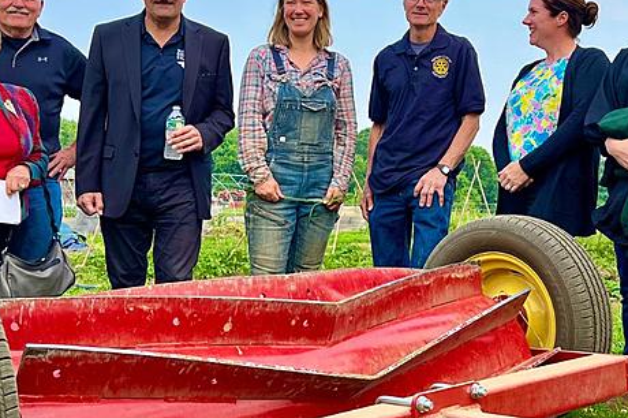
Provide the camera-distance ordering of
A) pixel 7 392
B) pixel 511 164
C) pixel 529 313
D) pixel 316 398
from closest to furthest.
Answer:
pixel 7 392 → pixel 316 398 → pixel 529 313 → pixel 511 164

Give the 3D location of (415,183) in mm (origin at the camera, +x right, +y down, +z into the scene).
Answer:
(560, -139, 5655)

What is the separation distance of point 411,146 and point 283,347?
2.55m

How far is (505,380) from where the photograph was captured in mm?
3192

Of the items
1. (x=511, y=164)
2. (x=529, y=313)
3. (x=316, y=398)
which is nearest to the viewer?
(x=316, y=398)

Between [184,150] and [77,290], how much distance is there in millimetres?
7473

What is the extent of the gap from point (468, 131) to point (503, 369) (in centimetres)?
230

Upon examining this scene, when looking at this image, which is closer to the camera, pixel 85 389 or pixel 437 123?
pixel 85 389

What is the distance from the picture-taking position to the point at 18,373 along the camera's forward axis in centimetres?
269

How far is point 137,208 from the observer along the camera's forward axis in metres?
5.47

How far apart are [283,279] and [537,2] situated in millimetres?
2253

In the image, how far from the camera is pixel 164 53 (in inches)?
217

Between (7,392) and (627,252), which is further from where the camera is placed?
(627,252)

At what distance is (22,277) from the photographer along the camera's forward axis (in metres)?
4.94

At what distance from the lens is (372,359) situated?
10.9ft

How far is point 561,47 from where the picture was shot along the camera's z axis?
525 centimetres

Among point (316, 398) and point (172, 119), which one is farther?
point (172, 119)

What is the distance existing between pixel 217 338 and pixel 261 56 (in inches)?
105

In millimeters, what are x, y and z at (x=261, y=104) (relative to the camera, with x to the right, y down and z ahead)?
(-283, -569, 5650)

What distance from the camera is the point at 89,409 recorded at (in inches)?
108

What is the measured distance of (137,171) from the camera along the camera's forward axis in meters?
5.37

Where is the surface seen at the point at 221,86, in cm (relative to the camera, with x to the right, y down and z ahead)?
(-49, -66, 562)

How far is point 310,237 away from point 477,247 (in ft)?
4.94
